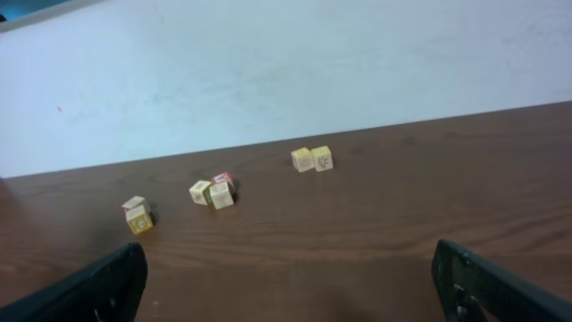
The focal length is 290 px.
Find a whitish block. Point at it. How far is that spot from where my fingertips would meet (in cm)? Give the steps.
Where the fingertips would meet: pixel (282, 266), depth ≈ 9.5 cm
Whitish block: pixel (221, 195), depth ≈ 45.4 cm
Ahead = object depth - fingertip depth = 45.4 - 9.5 = 35.9 cm
Right of the fingertips ≈ -9.7 cm
Down from the fingertips ≈ 2.1 cm
Straight-line distance = √(ahead² + right² + down²) = √(35.9² + (-9.7)² + 2.1²) = 37.2 cm
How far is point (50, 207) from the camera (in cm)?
61.5
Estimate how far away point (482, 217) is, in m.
0.334
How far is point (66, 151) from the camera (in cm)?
77.3
